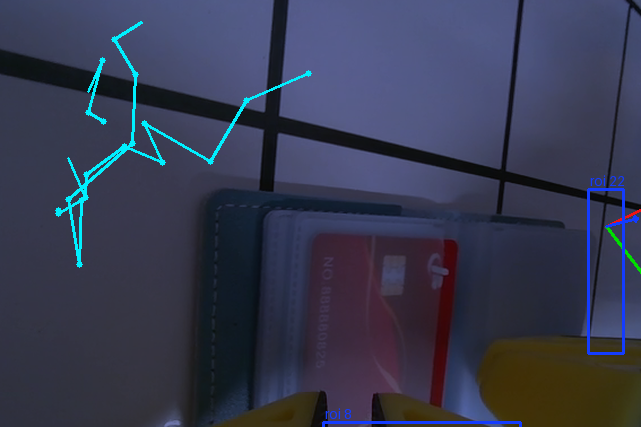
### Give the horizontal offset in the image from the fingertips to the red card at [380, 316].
right: 0.8 cm

